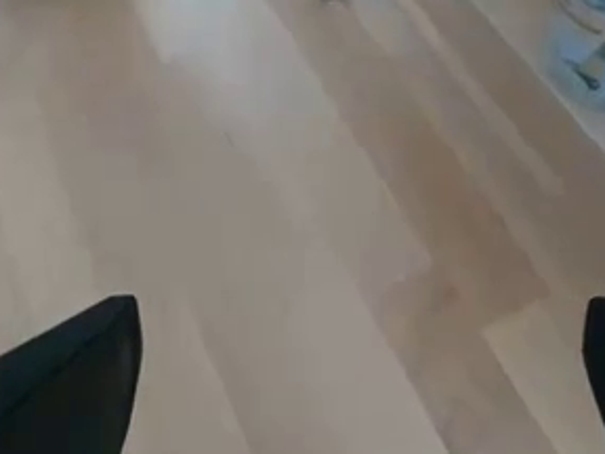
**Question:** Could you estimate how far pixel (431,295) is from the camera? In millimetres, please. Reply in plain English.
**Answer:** Pixel (431,295) sits 391 mm from the camera.

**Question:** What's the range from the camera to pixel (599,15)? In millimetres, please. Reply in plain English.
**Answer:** Relative to the camera, pixel (599,15) sits at a depth of 225 mm.

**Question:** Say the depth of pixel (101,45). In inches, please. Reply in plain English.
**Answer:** Pixel (101,45) has a depth from the camera of 21 in.

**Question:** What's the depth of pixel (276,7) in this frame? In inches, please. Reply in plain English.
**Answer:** Seen from the camera, pixel (276,7) lies at a depth of 21 in.

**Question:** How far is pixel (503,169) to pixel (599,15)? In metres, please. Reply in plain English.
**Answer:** Pixel (599,15) lies at a distance from pixel (503,169) of about 0.20 m.

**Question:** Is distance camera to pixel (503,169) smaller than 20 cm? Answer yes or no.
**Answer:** no

